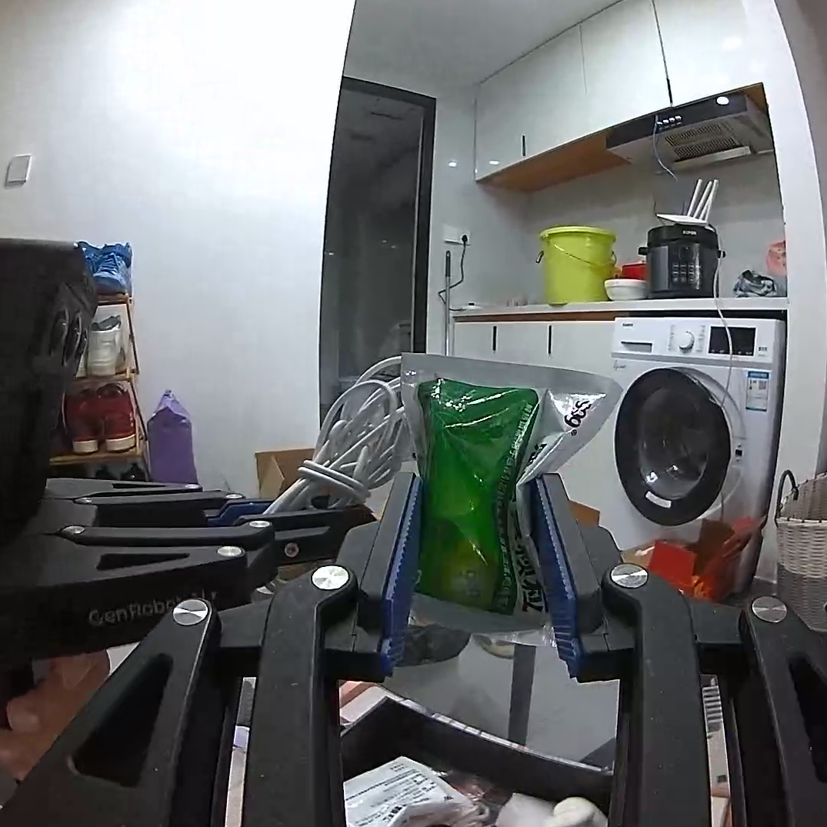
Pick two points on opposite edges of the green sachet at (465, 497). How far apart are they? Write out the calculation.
Real span ≈ 6.1 cm
Edges: (453, 602), (479, 385)
Span in the image = √((479 - 453)² + (602 - 385)²) = 219 px
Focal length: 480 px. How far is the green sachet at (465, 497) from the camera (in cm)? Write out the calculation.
Depth = focal length · real span / span in the image = 480 · 6.1 / 219 = 13.4 cm
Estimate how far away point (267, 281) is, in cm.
146.3
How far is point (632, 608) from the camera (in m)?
0.07
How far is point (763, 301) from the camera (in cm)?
116.3
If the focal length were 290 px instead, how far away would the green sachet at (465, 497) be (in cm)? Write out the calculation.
Depth = focal length · real span / span in the image = 290 · 6.1 / 219 = 8.1 cm
